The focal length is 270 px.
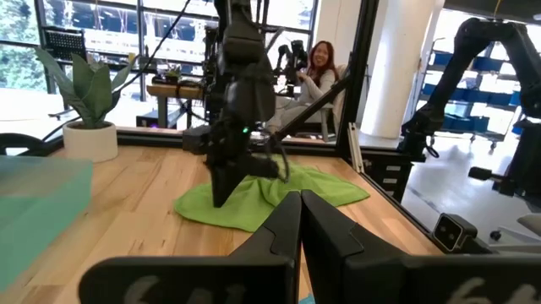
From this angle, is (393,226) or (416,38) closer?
(393,226)

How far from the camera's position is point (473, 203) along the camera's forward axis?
2.548 m

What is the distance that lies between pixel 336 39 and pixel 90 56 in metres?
3.264

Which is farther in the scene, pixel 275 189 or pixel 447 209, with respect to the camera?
pixel 447 209

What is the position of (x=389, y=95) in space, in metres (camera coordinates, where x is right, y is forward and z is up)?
(1.576, 3.697, 0.811)

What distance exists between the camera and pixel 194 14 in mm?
3402

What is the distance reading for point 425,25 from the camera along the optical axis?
3457 millimetres

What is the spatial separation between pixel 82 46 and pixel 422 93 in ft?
15.211

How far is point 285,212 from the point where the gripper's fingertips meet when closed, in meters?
0.027

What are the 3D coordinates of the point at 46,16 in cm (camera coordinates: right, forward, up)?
(-278.0, 331.9, 169.5)

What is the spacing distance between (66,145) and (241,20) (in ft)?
1.501

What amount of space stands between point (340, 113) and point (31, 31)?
4.245 m

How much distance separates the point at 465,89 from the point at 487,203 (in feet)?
6.938

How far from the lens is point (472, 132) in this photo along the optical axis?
4.132 meters

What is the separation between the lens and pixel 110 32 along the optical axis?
3.458 meters

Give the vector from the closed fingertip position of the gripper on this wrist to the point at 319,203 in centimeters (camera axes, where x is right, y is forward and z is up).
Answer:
(0.5, -1.9, 0.3)

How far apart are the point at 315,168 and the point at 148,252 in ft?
1.491

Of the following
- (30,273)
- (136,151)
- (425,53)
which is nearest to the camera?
(30,273)

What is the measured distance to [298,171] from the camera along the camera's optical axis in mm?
606

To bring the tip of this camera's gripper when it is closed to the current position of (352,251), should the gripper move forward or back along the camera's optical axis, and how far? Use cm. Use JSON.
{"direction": "back", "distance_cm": 5.0}

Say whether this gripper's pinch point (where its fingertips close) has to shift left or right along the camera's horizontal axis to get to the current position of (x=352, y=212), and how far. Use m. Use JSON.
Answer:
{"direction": "right", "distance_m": 0.138}

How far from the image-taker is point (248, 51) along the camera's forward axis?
416 millimetres

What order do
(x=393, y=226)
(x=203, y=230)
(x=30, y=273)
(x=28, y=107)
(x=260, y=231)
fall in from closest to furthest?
1. (x=260, y=231)
2. (x=30, y=273)
3. (x=203, y=230)
4. (x=393, y=226)
5. (x=28, y=107)

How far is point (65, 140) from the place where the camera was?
1.894ft

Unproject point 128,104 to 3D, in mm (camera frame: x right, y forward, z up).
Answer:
(-1685, 3181, 590)

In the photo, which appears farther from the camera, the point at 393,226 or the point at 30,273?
the point at 393,226

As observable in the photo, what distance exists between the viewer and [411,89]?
12.154ft
